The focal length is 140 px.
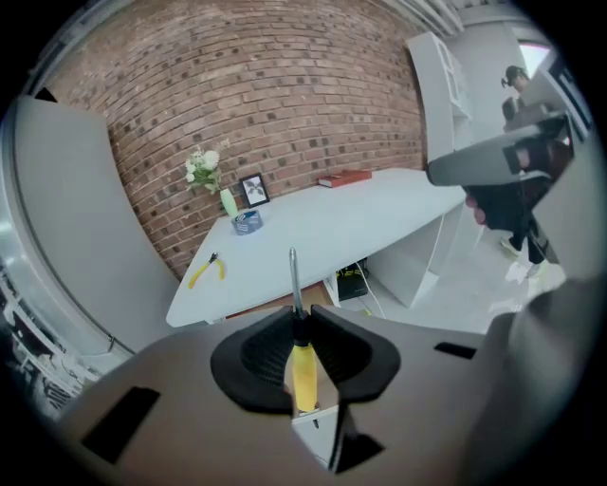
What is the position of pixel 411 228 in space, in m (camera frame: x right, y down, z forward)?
(0.233, -0.024, 0.264)

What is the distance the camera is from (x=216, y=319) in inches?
7.19

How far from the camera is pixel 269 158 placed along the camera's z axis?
64.4 centimetres

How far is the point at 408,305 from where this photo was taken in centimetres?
72.1

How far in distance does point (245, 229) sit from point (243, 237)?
28mm

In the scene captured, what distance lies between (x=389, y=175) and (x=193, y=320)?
1000mm

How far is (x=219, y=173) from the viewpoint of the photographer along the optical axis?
53.9cm

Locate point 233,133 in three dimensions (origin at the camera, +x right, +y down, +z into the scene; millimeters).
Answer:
(-317, -490, 532)

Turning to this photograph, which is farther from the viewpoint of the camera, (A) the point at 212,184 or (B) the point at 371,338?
(A) the point at 212,184

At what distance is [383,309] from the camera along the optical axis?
0.784 meters

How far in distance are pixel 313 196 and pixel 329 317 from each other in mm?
575

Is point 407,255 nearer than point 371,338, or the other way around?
point 371,338

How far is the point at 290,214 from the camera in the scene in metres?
0.462

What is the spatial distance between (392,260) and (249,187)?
899mm

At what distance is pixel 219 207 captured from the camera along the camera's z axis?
65.2 cm

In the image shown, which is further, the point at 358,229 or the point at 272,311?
the point at 358,229

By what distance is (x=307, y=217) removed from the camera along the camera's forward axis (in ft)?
1.364

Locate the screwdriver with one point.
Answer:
(303,374)
